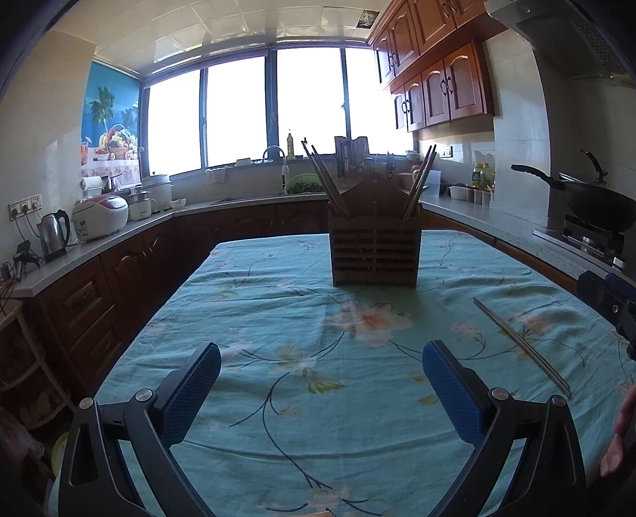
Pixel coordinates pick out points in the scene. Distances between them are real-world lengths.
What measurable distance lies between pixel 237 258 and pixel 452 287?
454mm

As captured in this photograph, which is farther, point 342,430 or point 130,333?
point 130,333

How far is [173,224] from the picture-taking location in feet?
4.384

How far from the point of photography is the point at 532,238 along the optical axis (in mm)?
462

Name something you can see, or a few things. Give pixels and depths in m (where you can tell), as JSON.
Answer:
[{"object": "wooden slatted utensil holder", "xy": [373, 248], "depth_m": 0.374}, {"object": "wok", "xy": [596, 203]}, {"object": "kettle", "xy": [54, 235]}, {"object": "rice cooker", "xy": [100, 216]}]

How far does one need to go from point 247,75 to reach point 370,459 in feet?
7.526

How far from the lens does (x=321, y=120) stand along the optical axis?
1.765m

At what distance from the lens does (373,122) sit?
1828 millimetres

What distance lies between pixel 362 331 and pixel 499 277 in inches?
11.95

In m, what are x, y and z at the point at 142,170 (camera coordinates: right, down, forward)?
(-1.470, -0.860, 1.532)

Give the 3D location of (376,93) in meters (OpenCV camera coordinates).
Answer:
(0.483, -1.572, 1.709)

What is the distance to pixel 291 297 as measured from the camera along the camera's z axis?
1.241ft

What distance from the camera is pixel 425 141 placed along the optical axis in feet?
6.069

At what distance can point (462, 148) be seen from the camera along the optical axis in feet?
4.478

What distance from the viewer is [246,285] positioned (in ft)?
1.391

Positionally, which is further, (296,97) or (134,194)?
(296,97)

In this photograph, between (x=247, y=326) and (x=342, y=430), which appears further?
(x=247, y=326)

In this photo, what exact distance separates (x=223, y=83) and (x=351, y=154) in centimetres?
123.3
